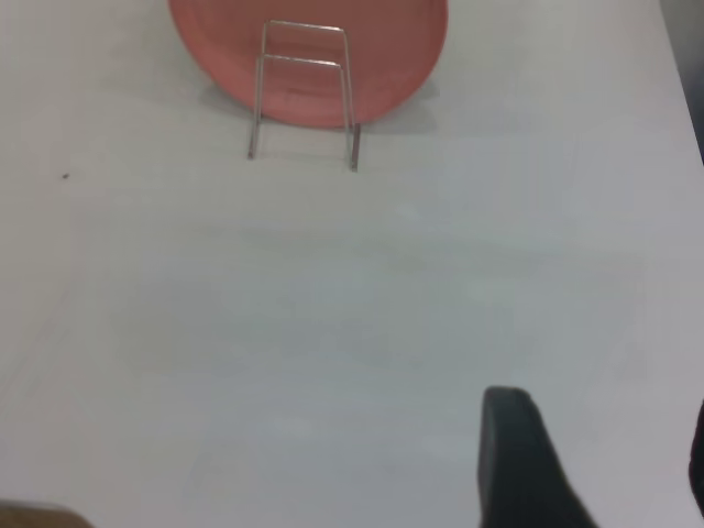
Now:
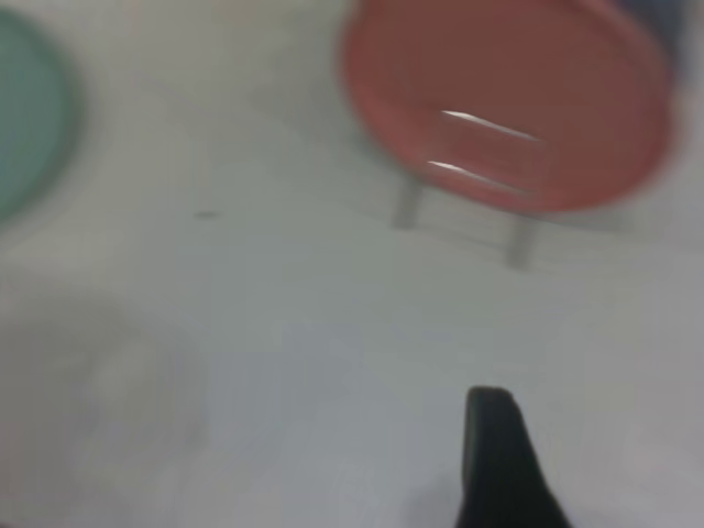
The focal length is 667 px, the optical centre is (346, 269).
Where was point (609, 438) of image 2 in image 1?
[458, 277]
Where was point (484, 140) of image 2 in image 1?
[303, 69]
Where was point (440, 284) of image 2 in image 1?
[293, 193]
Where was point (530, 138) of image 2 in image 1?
[339, 57]
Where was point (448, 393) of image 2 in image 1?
[317, 272]
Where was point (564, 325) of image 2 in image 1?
[403, 203]
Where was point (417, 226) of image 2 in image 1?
[264, 154]
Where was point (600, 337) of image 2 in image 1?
[432, 207]
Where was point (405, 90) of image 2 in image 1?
[228, 35]
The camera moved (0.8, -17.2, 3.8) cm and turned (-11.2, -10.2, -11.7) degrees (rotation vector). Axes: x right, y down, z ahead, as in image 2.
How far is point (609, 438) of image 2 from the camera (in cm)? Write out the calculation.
In image 1: (458, 277)
Lens distortion: small
Corrected for the turn = (458, 277) rotated by (11.2, 10.2, 11.7) degrees = (597, 180)
Parallax in y = 180 - 438 = -258 px
Pixels from centre = 180 - 269 = -89 px
Depth = (focal length · move down - pixels from centre · move ahead) / parallax = (667 · (-17.2) - (-89) · 3.8) / (-258) = (-11472.4 - (-338.2)) / (-258) = -11134.2 / (-258) = 43.2 cm
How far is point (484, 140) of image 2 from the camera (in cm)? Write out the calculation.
In image 1: (303, 69)
Lens distortion: small
Corrected for the turn = (303, 69) rotated by (11.2, 10.2, 11.7) degrees = (483, -79)
Parallax in y = -79 - 140 = -219 px
Pixels from centre = -79 - 269 = -348 px
Depth = (focal length · move down - pixels from centre · move ahead) / parallax = (667 · (-17.2) - (-348) · 3.8) / (-219) = (-11472.4 - (-1322.4)) / (-219) = -10150 / (-219) = 46.3 cm
